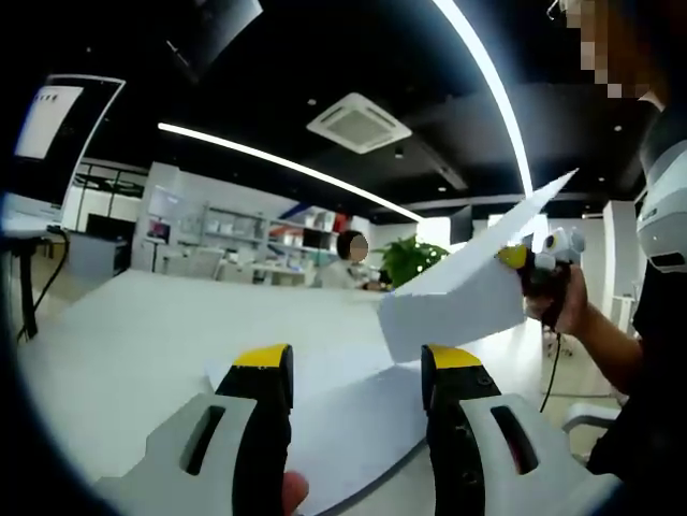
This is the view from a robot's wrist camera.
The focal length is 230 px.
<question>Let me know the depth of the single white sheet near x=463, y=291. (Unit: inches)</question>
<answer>10.2</answer>
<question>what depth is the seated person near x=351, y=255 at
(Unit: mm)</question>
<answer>1830</answer>
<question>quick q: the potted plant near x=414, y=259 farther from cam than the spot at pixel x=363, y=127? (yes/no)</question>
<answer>No.</answer>
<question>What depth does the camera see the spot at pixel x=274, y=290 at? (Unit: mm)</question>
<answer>1036</answer>
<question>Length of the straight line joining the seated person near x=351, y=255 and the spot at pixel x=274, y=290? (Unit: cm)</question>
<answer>88.6</answer>
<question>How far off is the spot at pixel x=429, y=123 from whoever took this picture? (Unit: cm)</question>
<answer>246.3</answer>
